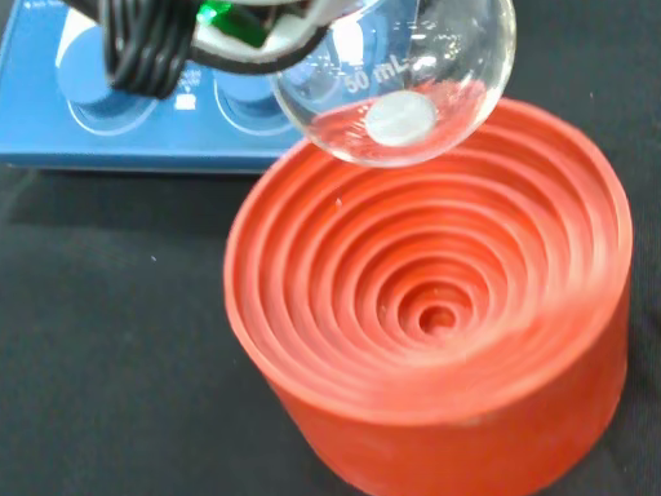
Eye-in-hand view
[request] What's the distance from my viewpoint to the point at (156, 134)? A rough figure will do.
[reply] Around 269 mm.
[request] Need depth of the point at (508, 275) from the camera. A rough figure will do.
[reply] Around 203 mm.
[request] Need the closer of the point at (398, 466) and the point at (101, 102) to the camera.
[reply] The point at (398, 466).
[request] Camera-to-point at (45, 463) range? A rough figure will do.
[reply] Around 234 mm.
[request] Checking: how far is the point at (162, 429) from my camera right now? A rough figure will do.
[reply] Around 231 mm.
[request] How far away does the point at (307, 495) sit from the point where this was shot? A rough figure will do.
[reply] Around 209 mm.
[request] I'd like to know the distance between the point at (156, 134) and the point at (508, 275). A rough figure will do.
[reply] Around 132 mm.
